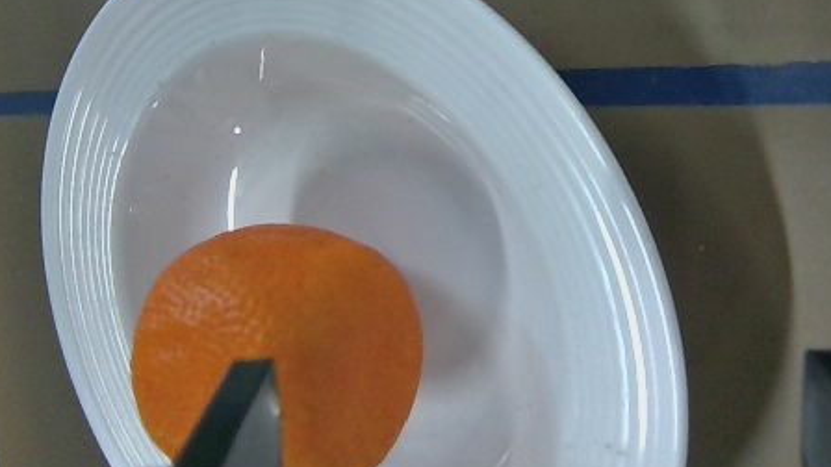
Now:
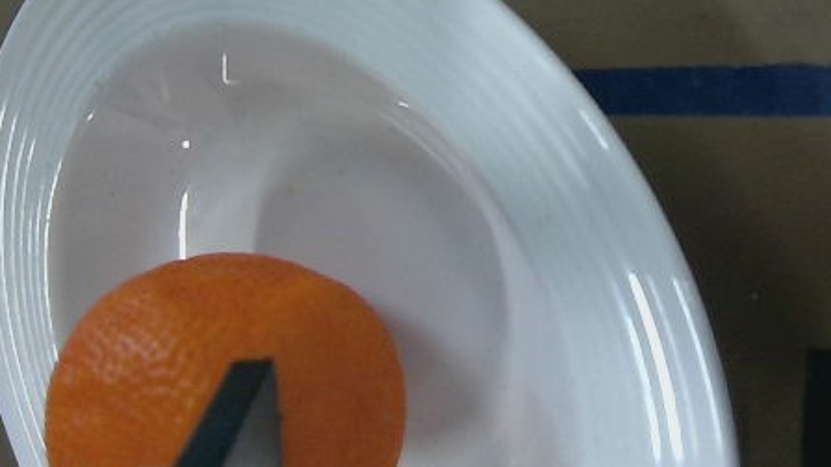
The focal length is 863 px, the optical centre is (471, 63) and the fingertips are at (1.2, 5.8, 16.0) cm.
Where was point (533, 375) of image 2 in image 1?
[527, 318]
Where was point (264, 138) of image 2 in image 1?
[299, 127]
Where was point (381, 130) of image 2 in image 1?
[401, 120]
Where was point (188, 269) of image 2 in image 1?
[245, 236]
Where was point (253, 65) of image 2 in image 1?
[292, 67]
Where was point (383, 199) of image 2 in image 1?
[401, 177]
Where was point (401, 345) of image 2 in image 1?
[419, 295]
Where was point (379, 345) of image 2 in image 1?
[401, 295]
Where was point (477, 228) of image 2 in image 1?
[482, 199]
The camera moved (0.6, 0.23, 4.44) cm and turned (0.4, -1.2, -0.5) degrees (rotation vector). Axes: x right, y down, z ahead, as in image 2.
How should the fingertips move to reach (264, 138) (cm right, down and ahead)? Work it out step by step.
In image 1: (299, 127)
Lens distortion: small
With the camera's turn undone = (299, 127) rotated by (-0.4, 1.2, 0.5) degrees = (317, 131)
Disparity in x = 317 - 264 = 53 px
Pixels from centre = 317 - 471 = -154 px
Depth = (focal length · move right - pixels from centre · move ahead) / disparity = (863 · 0.6 - (-154) · 4.44) / 53 = (517.8 - (-683.76)) / 53 = 1201.56 / 53 = 22.7 cm
Right of the camera = (x - centre x) · depth / focal length = (264 - 471) · 22.7 / 863 = -5.4 cm
Down from the camera = (y - centre y) · depth / focal length = (138 - 63) · 22.7 / 863 = 2.0 cm
Offset = (right, down, depth) - fingertips = (-5.4, 2.0, 22.7) - (1.2, 5.8, 16.0) = (-6.6, -3.8, 6.7) cm
Is that point where the fingertips would close? no
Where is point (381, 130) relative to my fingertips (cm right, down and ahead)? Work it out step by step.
In image 1: (401, 120)
Lens distortion: small
With the camera's turn undone = (401, 120) rotated by (-0.4, 1.2, 0.5) degrees = (419, 125)
Disparity in x = 419 - 381 = 38 px
Pixels from centre = 419 - 471 = -52 px
Depth = (focal length · move right - pixels from centre · move ahead) / disparity = (863 · 0.6 - (-52) · 4.44) / 38 = (517.8 - (-230.88)) / 38 = 748.68 / 38 = 19.7 cm
Right of the camera = (x - centre x) · depth / focal length = (381 - 471) · 19.7 / 863 = -2.1 cm
Down from the camera = (y - centre y) · depth / focal length = (130 - 63) · 19.7 / 863 = 1.5 cm
Offset = (right, down, depth) - fingertips = (-2.1, 1.5, 19.7) - (1.2, 5.8, 16.0) = (-3.3, -4.3, 3.7) cm
Is that point where the fingertips would close? no
